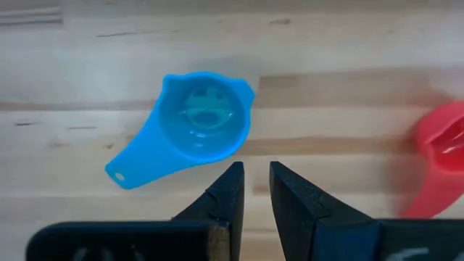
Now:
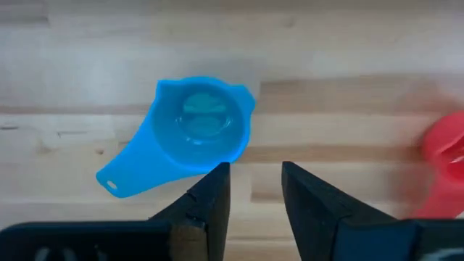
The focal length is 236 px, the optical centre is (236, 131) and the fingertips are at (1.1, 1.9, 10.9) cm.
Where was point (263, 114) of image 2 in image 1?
[262, 108]
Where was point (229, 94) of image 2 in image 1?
[230, 88]
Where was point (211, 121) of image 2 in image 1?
[213, 115]
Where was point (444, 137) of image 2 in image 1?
[434, 127]
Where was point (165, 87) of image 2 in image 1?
[171, 82]
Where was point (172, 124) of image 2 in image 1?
[177, 118]
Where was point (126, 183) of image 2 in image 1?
[133, 174]
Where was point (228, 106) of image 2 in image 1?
[229, 100]
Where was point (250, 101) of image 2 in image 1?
[250, 95]
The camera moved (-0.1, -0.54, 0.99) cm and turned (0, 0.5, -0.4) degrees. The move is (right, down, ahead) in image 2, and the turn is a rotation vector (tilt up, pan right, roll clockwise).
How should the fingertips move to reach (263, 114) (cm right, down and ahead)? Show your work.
In image 1: (262, 108)
Lens distortion: small
With the camera's turn undone = (262, 108) rotated by (0, -0.5, 0.4) degrees = (260, 108)
Shift in y = 108 - 114 = -6 px, too small to triangulate
Estimated depth ≈ 18.6 cm
Right of the camera = (x - centre x) · depth / focal length = (263 - 236) · 18.6 / 236 = 2.1 cm
Down from the camera = (y - centre y) · depth / focal length = (114 - 131) · 18.6 / 236 = -1.3 cm
Offset = (right, down, depth) - fingertips = (2.1, -1.3, 18.6) - (1.1, 1.9, 10.9) = (1.0, -3.2, 7.7) cm
Between the fingers? no
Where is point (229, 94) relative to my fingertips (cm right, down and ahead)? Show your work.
In image 1: (230, 88)
Lens distortion: small
With the camera's turn undone = (230, 88) rotated by (0, -0.5, 0.4) degrees = (228, 88)
Shift in y = 88 - 94 = -6 px, too small to triangulate
Estimated depth ≈ 14.5 cm
Right of the camera = (x - centre x) · depth / focal length = (229 - 236) · 14.5 / 236 = -0.4 cm
Down from the camera = (y - centre y) · depth / focal length = (94 - 131) · 14.5 / 236 = -2.3 cm
Offset = (right, down, depth) - fingertips = (-0.4, -2.3, 14.5) - (1.1, 1.9, 10.9) = (-1.5, -4.2, 3.6) cm
Between the fingers? no
